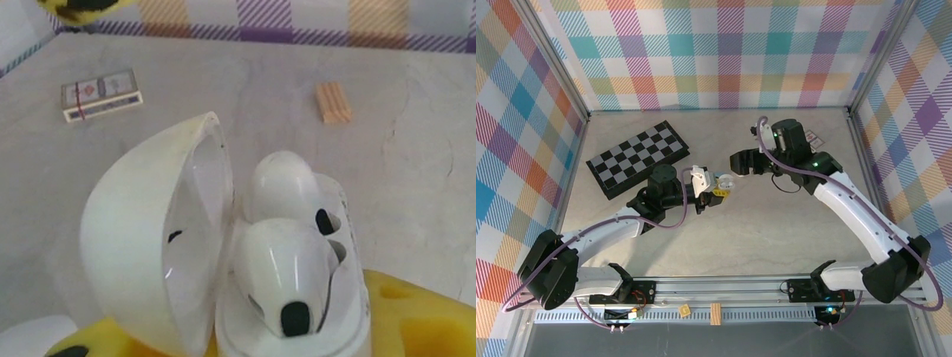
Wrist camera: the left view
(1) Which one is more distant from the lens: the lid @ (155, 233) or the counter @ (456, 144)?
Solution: the counter
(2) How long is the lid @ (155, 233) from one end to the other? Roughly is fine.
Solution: 0.03 m
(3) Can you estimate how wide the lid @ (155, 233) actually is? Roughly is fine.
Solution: 0.02 m
